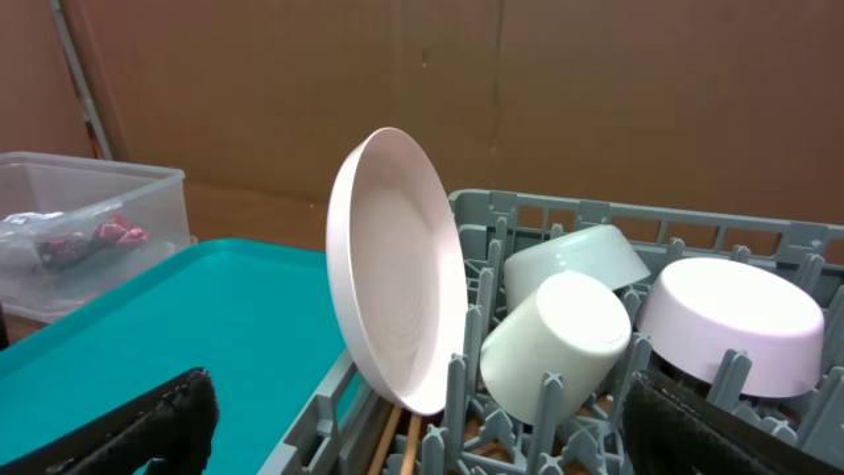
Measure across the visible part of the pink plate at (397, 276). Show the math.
Physical size ≈ 16.8 cm
Edges: (376, 130), (416, 411)
Size in pixels = √((416 - 376)² + (411 - 130)²) = 284 px
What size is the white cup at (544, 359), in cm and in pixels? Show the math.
Physical size ≈ 10.0 cm
Edges: (499, 405), (612, 292)
Size in pixels = √((612 - 499)² + (405 - 292)²) = 160 px
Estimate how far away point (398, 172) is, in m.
0.31
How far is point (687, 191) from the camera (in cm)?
52.4
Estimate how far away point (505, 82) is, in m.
0.55
